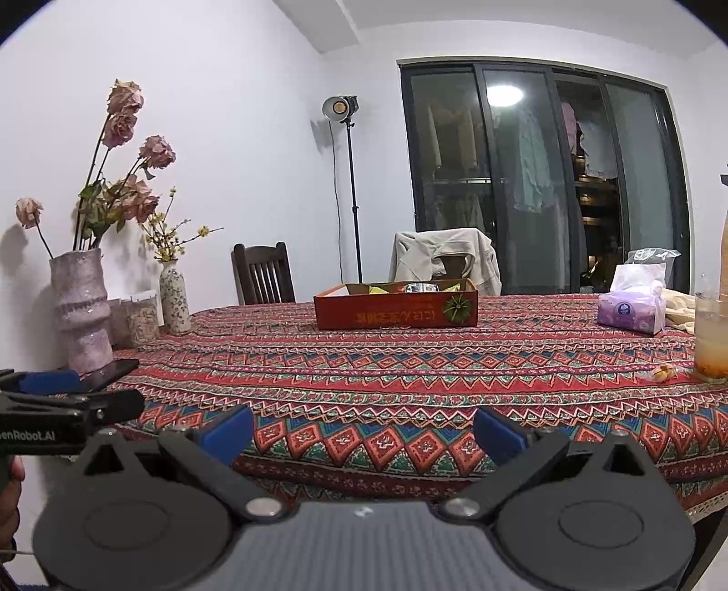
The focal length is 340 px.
pixel of the purple tissue pack - (630, 312)
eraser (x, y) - Can't see any eraser
